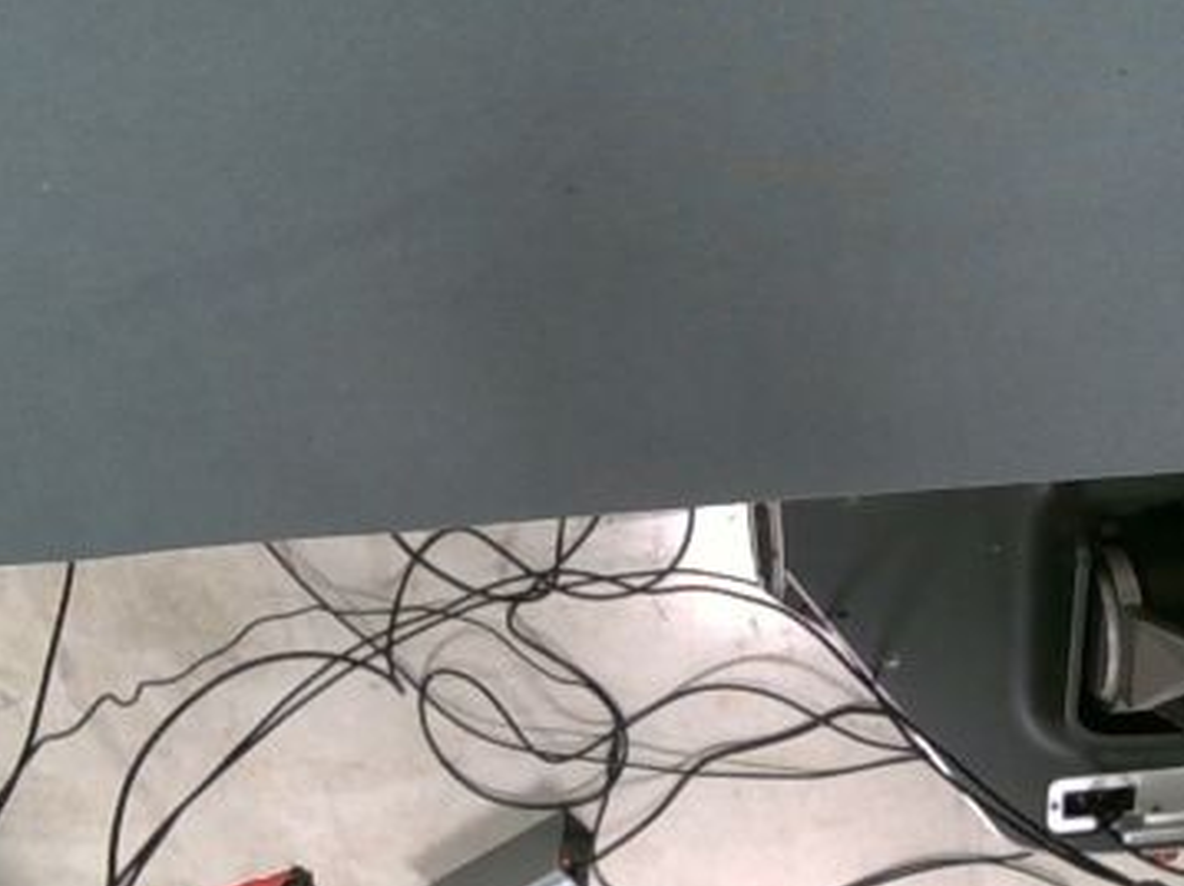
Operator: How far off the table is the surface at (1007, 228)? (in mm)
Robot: 0 mm
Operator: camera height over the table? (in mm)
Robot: 230 mm
